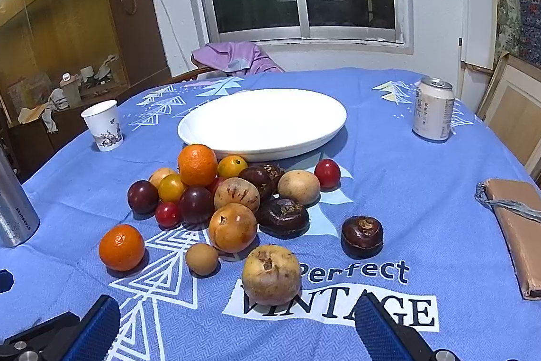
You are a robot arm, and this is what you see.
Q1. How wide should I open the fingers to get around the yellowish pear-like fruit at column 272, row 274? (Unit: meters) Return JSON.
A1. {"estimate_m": 0.043}

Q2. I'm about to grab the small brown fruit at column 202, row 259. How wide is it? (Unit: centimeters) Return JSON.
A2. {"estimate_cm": 2.9}

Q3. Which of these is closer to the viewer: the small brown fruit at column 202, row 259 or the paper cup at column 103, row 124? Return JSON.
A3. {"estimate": "small brown fruit"}

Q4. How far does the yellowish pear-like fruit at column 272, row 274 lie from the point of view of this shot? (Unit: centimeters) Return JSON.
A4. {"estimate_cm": 20.1}

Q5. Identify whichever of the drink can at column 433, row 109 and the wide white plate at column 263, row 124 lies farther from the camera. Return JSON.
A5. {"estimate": "wide white plate"}

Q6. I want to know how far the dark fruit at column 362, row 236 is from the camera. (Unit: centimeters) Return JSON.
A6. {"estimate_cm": 23.1}

